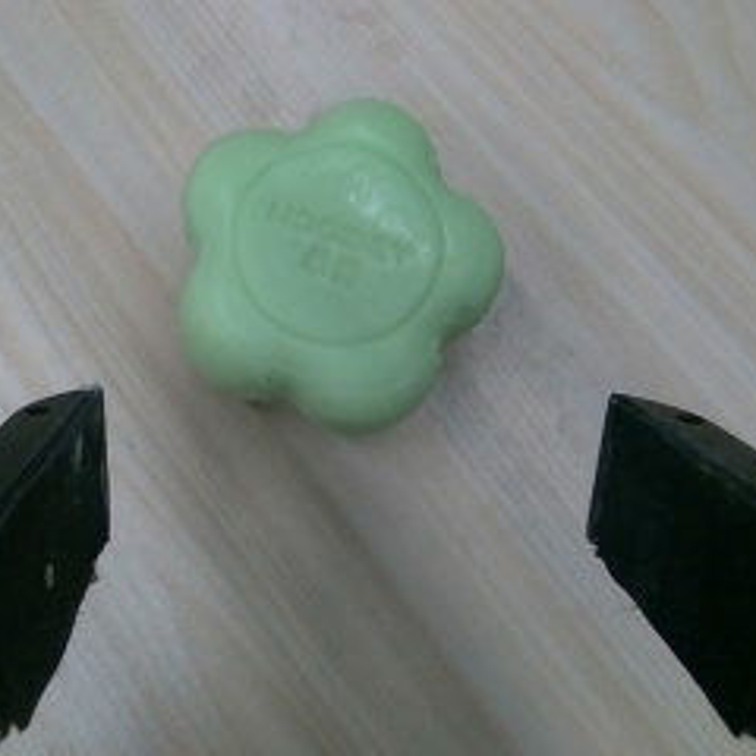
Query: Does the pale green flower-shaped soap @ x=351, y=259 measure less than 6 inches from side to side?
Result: yes
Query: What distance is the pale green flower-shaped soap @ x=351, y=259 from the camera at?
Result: About 5.0 inches.
